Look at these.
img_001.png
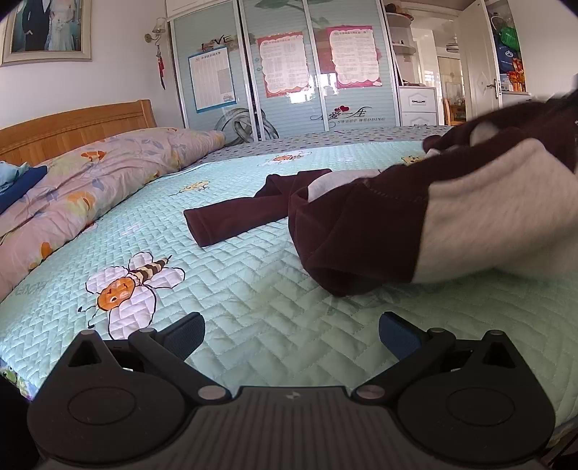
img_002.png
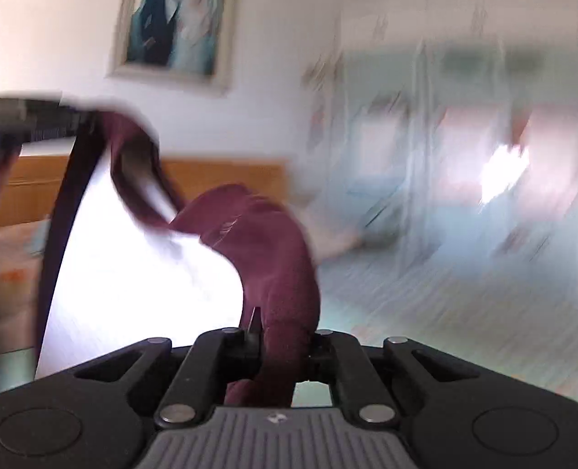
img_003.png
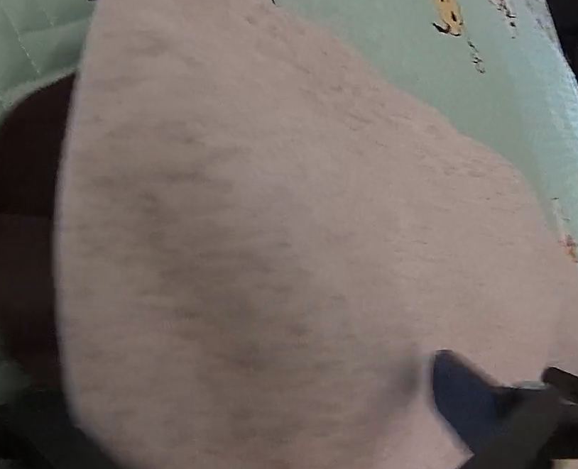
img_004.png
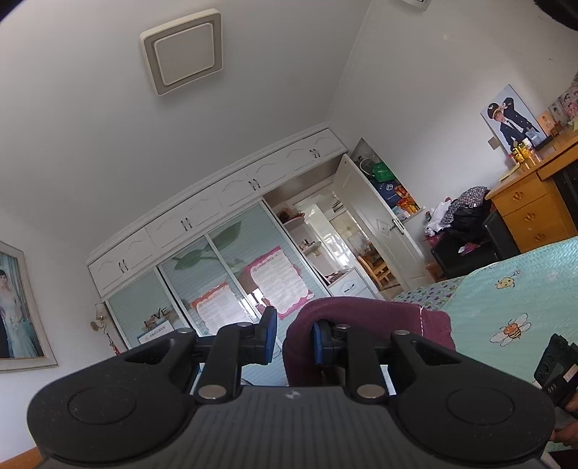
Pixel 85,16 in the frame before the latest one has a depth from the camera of 0.5 feet.
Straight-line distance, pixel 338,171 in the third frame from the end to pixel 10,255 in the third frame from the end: 7.6 feet.
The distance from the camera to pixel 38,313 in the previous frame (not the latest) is 0.4 feet.
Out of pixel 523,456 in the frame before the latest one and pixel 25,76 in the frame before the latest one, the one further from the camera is pixel 25,76 in the frame before the latest one.
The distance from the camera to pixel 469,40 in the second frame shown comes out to 6.3 feet.
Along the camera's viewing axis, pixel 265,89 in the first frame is 7.5 feet out.
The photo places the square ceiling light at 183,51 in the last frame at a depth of 4.2 feet.
